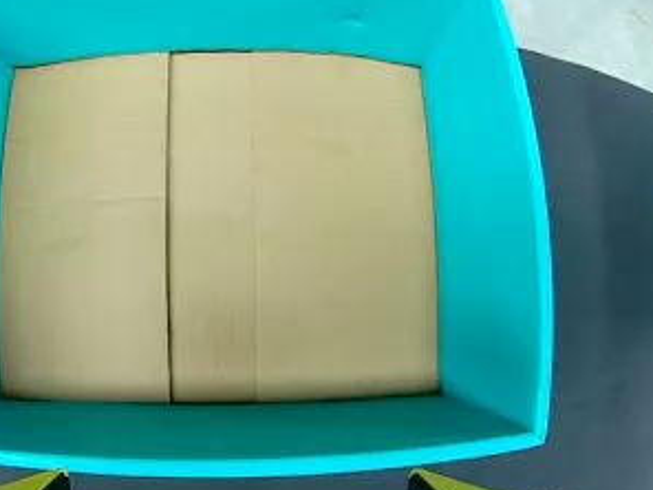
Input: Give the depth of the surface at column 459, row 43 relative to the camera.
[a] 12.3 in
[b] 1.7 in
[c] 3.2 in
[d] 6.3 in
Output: [a] 12.3 in
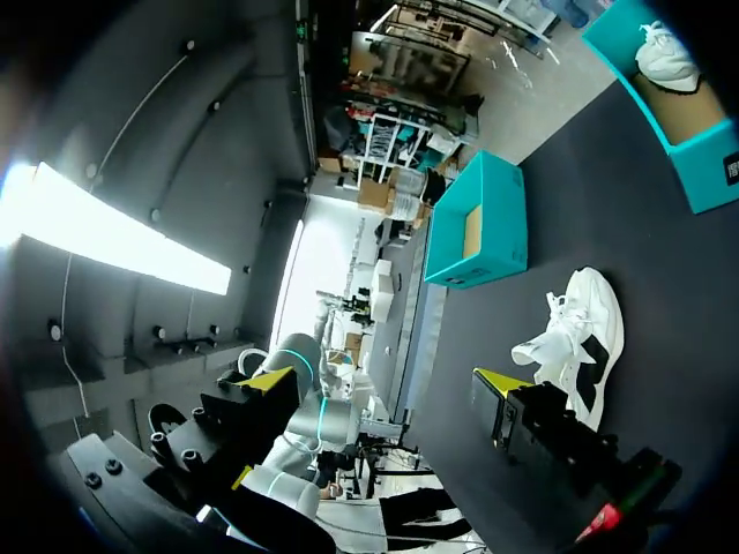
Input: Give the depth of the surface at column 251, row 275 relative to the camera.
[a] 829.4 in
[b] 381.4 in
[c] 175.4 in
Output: [c] 175.4 in
